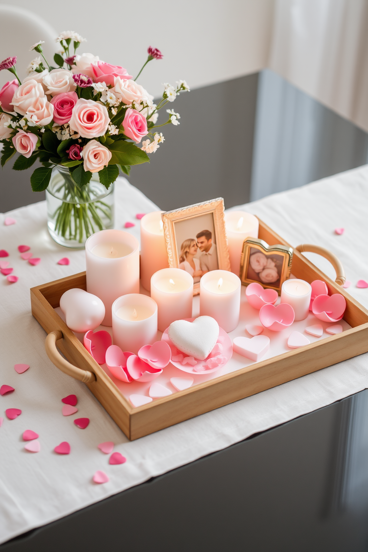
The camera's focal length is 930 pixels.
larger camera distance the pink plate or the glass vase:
the glass vase
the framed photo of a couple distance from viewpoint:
1.46 meters
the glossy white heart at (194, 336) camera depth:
1.33 meters
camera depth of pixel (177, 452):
1.24 meters
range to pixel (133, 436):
1.25 meters
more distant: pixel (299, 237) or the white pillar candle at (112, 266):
pixel (299, 237)
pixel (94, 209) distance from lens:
1.58 meters
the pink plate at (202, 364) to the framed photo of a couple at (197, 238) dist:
0.23 meters
